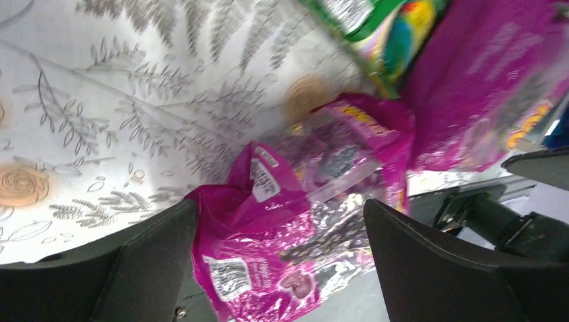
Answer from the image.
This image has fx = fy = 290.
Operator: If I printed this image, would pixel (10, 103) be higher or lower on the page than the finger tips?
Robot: higher
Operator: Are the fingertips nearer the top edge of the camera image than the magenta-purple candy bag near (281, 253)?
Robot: yep
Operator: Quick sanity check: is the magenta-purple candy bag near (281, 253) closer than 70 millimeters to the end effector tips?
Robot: yep
